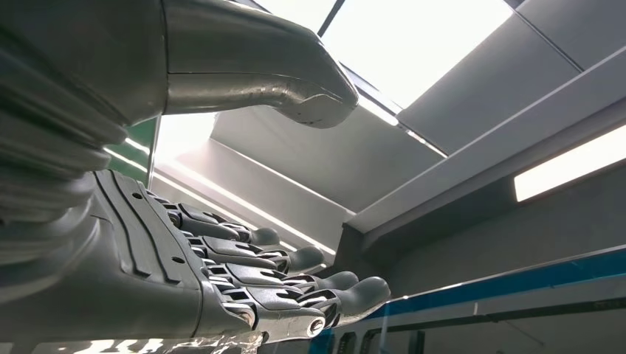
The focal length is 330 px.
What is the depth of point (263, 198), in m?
4.502
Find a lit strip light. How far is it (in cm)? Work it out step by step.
Location: (568, 166)
Opposite edges: (566, 151), (578, 177)
Size in pixels = sqrt((578 - 566)^2 + (177 - 151)^2) = 29 px
True size ≈ 14.7 cm
Depth = focal length * true size / size in pixels = 330 * 14.7 / 29 = 167.3 cm
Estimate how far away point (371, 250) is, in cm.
460.8
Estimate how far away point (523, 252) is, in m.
2.895
